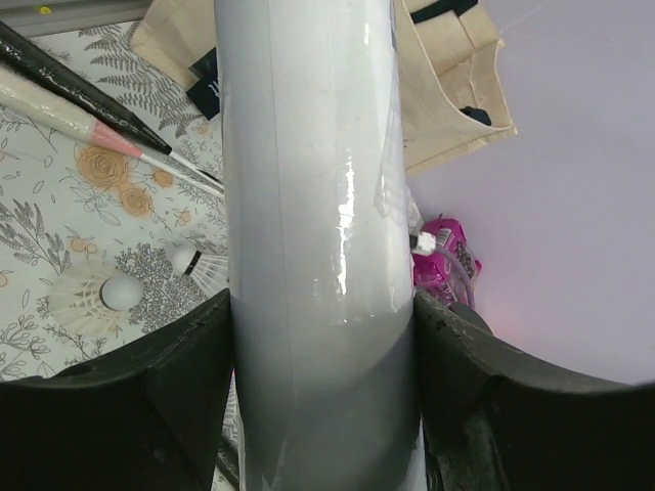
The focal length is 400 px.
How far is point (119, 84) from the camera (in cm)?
38.9
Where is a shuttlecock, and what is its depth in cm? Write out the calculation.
Pixel: (80, 302)
Edges: (76, 333), (110, 266)
Apparent span = sqrt((110 - 76)**2 + (333 - 266)**2) = 75 px
Real span ~ 6.2 cm
Depth = focal length * real span / apparent span = 400 * 6.2 / 75 = 33.1 cm
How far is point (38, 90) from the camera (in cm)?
31.9
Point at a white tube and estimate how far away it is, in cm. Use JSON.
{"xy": [321, 276], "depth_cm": 10.9}
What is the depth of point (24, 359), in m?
0.302
